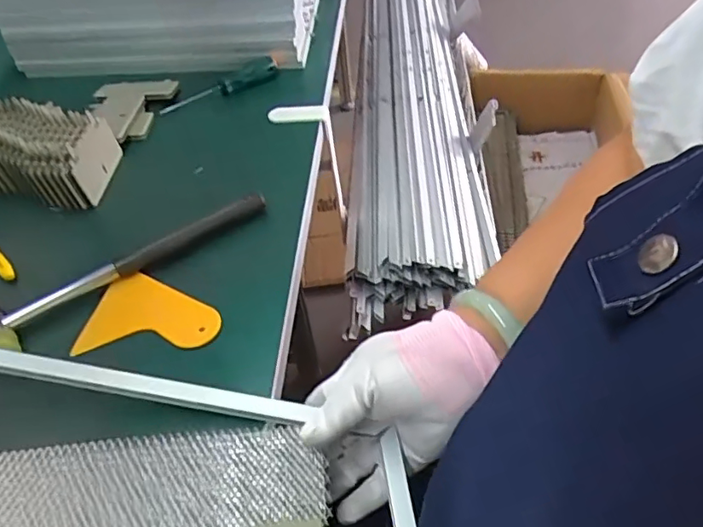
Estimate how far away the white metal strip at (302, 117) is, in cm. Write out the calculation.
Edges: (269, 111), (346, 218)
Real span ≈ 14.6 cm
Apparent span = √((346 - 269)² + (218 - 111)²) = 132 px
Focal length ≈ 570 px
Distance = focal length × real span / apparent span = 570 × 14.6 / 132 = 63.0 cm
